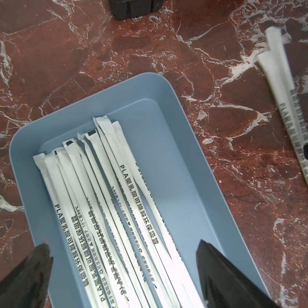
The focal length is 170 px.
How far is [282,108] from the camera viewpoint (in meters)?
0.24

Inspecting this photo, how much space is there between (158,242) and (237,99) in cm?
19.0

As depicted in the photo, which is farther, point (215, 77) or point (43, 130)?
point (215, 77)

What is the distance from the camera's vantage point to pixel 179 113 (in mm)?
198

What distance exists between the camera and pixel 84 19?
0.766 ft

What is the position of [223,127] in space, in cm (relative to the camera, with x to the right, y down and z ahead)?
(8.4, -3.2, 23.3)

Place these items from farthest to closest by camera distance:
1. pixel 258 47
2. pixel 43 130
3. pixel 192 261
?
pixel 258 47 > pixel 192 261 > pixel 43 130

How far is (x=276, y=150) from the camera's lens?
236 mm

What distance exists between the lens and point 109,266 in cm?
18.4

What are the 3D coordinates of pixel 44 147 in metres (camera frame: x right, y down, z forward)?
(-0.139, -0.008, 0.199)

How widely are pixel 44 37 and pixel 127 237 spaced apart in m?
0.28

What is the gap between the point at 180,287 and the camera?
0.19 meters

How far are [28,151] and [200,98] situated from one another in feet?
0.72

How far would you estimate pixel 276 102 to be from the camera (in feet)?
0.80

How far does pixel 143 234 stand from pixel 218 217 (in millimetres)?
83

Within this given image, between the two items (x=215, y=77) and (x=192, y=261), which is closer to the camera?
(x=192, y=261)

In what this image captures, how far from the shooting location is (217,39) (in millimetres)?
250

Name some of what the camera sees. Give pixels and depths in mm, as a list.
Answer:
- storage box (184, 165): 218 mm
